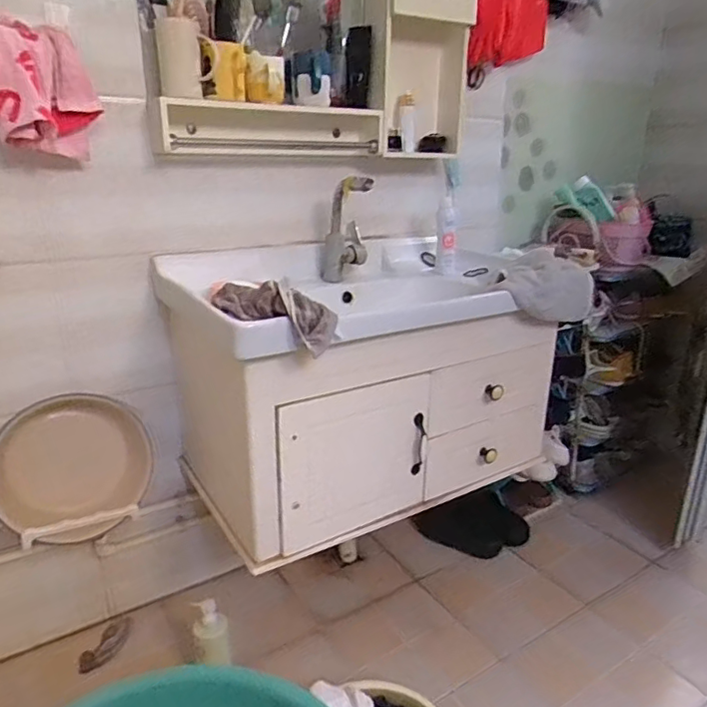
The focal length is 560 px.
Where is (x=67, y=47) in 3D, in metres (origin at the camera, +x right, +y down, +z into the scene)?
(-0.486, -0.520, 0.948)

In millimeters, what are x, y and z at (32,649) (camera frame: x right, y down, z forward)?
(-733, 676, 1275)

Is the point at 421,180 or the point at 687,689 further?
the point at 421,180

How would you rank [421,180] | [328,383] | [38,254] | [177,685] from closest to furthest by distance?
[177,685] → [328,383] → [38,254] → [421,180]

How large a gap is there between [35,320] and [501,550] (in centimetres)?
138.2

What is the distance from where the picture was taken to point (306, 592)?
148.0cm

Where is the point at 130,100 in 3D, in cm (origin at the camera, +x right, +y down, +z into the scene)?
(-42.9, -48.6, 107.2)

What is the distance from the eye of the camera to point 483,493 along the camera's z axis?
1704mm

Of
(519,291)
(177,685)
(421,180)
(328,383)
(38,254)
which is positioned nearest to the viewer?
(177,685)

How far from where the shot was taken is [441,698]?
122.4 centimetres

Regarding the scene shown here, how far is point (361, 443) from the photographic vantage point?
1.063 m

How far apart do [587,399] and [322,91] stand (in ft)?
4.248

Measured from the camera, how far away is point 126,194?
1.131 meters

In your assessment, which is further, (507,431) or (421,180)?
(421,180)

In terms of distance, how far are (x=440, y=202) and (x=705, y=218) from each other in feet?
3.977

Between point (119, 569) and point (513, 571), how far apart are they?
1.065 metres

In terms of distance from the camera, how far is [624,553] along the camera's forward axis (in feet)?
5.271

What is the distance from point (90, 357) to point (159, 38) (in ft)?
2.065

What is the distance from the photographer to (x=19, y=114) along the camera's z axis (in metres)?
0.891

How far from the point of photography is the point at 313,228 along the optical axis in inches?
52.70

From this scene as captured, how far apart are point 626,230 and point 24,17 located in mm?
1559

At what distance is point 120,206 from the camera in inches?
44.55

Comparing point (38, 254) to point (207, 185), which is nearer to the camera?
point (38, 254)
